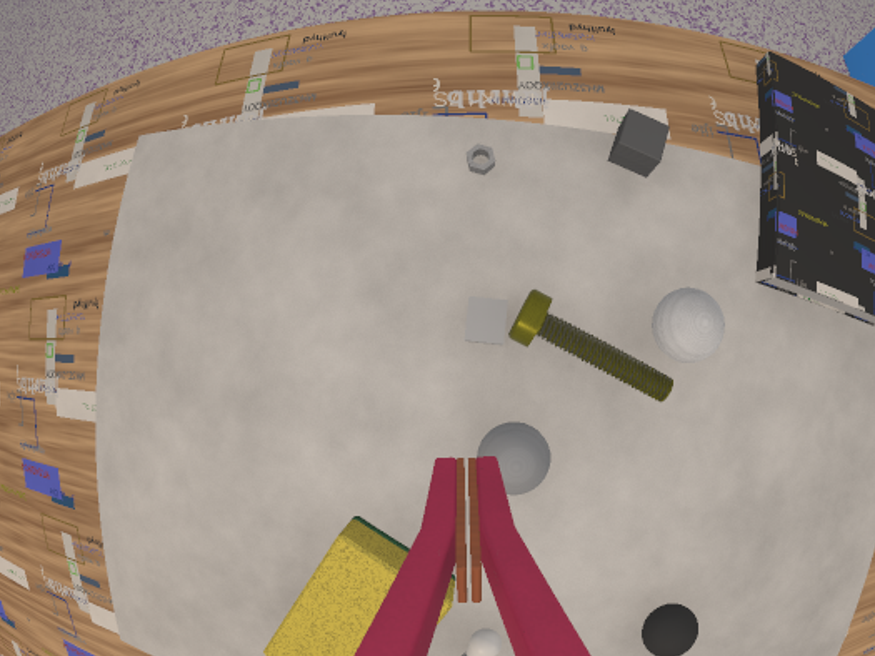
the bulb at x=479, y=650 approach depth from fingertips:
56 millimetres
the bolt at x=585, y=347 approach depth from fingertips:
125 millimetres
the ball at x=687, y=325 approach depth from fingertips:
109 millimetres
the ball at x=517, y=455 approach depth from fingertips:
89 millimetres
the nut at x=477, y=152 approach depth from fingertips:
189 millimetres
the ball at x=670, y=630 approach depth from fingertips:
44 millimetres
